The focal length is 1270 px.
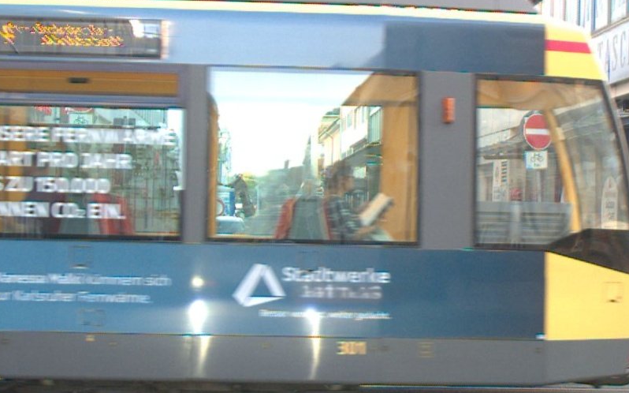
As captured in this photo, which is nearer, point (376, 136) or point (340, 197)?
point (340, 197)

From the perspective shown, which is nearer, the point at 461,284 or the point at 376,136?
the point at 461,284

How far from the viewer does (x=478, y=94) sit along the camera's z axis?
31.6 ft

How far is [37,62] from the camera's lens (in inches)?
371

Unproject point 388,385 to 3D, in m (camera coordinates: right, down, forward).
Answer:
(0.58, 1.41, 10.02)

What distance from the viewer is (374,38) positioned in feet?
31.3

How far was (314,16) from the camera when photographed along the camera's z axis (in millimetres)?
9557

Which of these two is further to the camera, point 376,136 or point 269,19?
point 376,136

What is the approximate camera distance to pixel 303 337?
941cm

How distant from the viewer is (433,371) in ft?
31.1

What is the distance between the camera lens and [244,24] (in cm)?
950

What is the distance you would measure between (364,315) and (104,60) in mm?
2632

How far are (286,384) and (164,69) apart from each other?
246 centimetres

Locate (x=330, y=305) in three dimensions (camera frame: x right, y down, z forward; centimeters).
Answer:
(12, 77, 943)

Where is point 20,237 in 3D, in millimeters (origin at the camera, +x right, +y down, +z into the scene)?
(-2153, 292, 9311)

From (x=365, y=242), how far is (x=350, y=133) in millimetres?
793

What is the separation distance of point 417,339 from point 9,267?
10.0 feet

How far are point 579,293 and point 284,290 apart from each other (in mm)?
2249

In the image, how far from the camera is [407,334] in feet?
31.1

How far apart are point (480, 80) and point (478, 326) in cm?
177

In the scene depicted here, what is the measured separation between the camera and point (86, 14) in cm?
943
